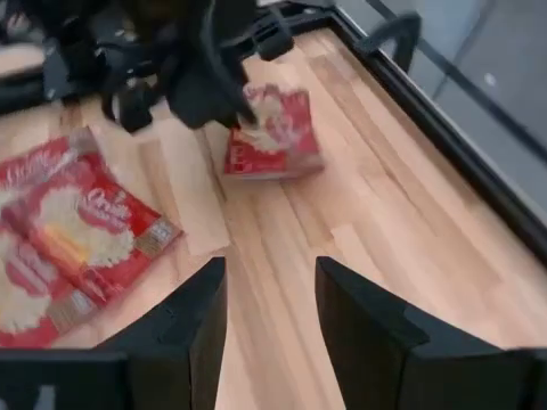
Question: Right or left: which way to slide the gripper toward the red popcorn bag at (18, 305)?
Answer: Left, no doubt.

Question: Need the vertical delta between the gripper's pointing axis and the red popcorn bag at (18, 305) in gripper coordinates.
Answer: 14.8 cm down relative to the gripper axis.

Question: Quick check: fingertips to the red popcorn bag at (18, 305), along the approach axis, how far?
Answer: 18.8 cm forward.

